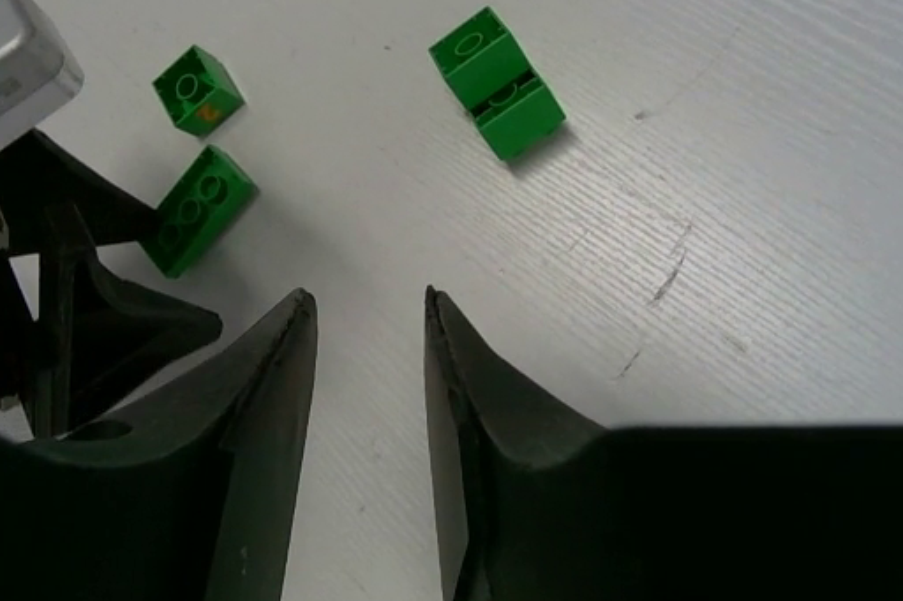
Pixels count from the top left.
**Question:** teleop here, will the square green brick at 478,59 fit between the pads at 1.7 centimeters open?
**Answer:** No

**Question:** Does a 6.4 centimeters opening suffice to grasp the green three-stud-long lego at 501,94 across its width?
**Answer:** Yes

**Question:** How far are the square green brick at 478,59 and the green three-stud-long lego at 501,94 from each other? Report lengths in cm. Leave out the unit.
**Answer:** 1.9

